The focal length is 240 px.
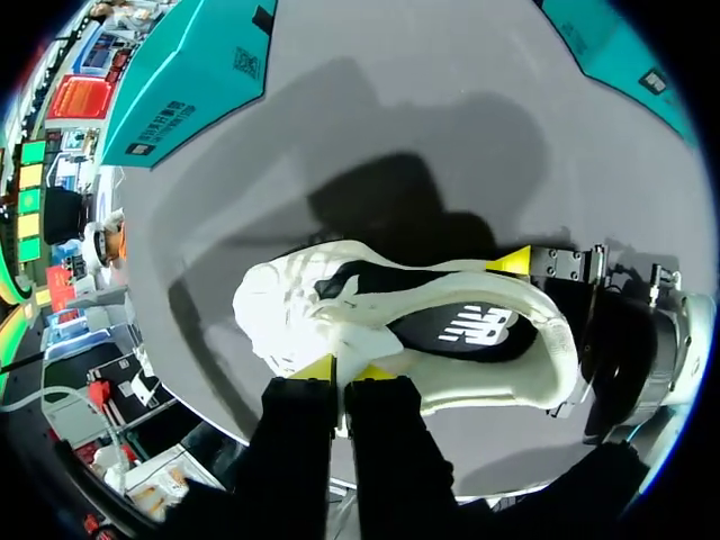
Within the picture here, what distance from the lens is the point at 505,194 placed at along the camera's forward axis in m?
0.17

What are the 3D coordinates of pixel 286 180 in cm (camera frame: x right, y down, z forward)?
(-7.0, -9.4, 23.6)

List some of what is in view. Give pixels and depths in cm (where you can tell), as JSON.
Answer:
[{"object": "insole", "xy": [468, 329], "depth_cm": 15.5}, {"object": "tongue", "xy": [350, 338]}]

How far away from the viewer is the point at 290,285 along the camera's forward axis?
17.5 centimetres

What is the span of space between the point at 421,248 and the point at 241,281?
0.725 feet

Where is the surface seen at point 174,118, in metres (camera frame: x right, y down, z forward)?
(-0.251, -0.213, 0.215)

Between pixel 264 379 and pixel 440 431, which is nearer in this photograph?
pixel 440 431

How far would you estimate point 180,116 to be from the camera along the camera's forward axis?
0.711 ft

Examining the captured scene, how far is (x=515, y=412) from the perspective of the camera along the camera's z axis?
0.609 feet

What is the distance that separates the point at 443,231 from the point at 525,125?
135 mm

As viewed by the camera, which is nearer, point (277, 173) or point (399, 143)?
point (399, 143)

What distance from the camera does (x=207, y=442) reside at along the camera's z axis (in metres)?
0.83

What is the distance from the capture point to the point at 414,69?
0.545ft

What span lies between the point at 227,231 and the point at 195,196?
0.340 feet

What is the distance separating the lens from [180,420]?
127.5 cm

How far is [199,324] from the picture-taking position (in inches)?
13.59

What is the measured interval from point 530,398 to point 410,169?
195 millimetres

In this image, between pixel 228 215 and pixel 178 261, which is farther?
pixel 178 261
